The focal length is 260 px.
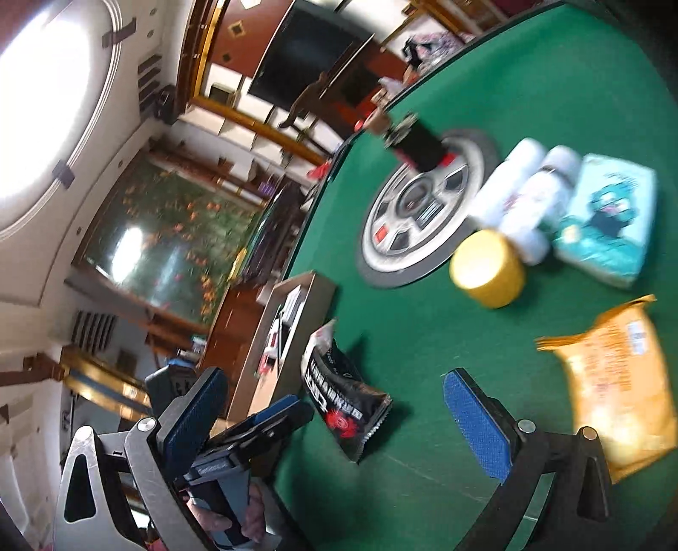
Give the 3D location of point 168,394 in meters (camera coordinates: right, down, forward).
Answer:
(-0.136, 0.092, 0.160)

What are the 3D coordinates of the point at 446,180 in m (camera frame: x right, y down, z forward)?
(0.107, -0.096, 0.235)

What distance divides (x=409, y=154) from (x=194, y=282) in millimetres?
3101

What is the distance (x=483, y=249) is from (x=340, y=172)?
0.553m

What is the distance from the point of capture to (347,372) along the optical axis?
19.9 centimetres

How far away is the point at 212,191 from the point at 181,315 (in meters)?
1.648

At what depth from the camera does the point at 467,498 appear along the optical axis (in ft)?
0.285

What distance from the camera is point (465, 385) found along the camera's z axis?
0.083 meters

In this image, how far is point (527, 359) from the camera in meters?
0.106

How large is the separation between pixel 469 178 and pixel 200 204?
345.6 cm

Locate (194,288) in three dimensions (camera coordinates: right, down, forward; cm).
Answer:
(-170.4, 12.6, 277.5)

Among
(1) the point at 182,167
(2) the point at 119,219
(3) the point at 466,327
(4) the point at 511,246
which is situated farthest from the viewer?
(1) the point at 182,167

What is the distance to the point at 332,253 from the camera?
40.7 cm

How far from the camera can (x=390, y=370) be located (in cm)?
19.1

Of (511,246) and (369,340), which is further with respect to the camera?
(369,340)

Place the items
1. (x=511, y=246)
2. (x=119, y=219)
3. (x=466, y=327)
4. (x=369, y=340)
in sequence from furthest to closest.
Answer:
(x=119, y=219) > (x=369, y=340) > (x=466, y=327) > (x=511, y=246)

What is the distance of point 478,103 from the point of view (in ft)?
0.775

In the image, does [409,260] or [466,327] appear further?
[409,260]

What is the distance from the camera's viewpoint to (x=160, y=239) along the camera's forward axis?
2.626 meters

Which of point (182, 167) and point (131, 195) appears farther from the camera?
point (182, 167)

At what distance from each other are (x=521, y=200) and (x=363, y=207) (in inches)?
11.30

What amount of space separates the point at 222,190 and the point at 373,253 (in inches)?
136.37

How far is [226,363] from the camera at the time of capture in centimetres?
273.3
